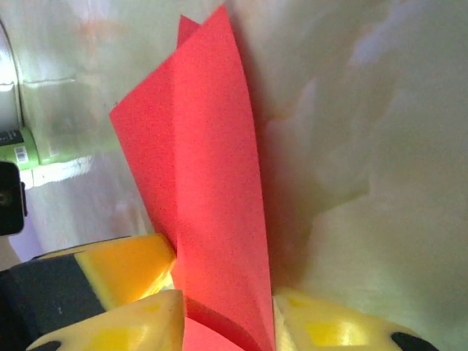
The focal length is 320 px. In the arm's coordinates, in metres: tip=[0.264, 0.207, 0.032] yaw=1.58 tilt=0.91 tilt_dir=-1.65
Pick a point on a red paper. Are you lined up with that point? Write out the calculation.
Red paper: at (184, 126)
Where the gripper would land if lowered straight down: (266, 277)
Error right in the picture ~ -0.042 m
Error up in the picture ~ 0.042 m
Picture right, in the arm's axes = (cos(yaw), sin(yaw)) = (cos(1.58), sin(1.58)) = (-0.009, 1.000)
Picture up, in the arm's axes = (-sin(yaw), cos(yaw)) = (-1.000, -0.009)
Move = error right * picture right + error up * picture up = -0.042 * (-0.009, 1.000) + 0.042 * (-1.000, -0.009) = (-0.042, -0.042) m
Goal = tip + move = (0.264, 0.207) + (-0.042, -0.042) = (0.222, 0.165) m
Distance to move = sqrt((-0.042)**2 + (-0.042)**2) = 0.059 m
Lined up (within 0.02 m)? 0.059 >= 0.02, so no
